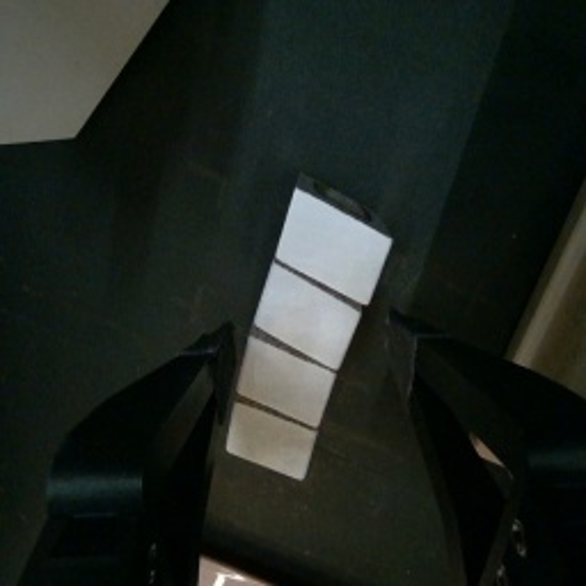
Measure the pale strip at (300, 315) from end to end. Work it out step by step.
Actual size ≈ 3.7 cm
Edges: (262, 294), (348, 341)
Size in the image = sqrt((348 - 262)^2 + (341 - 294)^2) = 98 px
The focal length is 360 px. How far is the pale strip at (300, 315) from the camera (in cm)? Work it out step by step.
Distance from the camera = focal length * actual size / size in the image = 360 * 3.7 / 98 = 13.6 cm
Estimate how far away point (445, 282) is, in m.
0.170
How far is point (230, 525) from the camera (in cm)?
22.0
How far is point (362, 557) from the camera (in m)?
0.218
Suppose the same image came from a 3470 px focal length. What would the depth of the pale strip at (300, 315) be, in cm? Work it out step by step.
Distance from the camera = focal length * actual size / size in the image = 3470 * 3.7 / 98 = 131.0 cm
